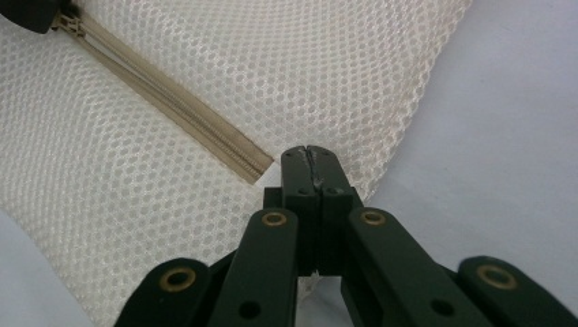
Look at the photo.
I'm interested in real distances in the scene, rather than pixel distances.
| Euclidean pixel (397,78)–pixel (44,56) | 16.7 centimeters |
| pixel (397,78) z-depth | 11.1 centimeters |
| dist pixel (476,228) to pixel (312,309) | 6.4 centimeters |
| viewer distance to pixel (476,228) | 10.3 centimeters |
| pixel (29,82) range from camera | 14.2 centimeters |
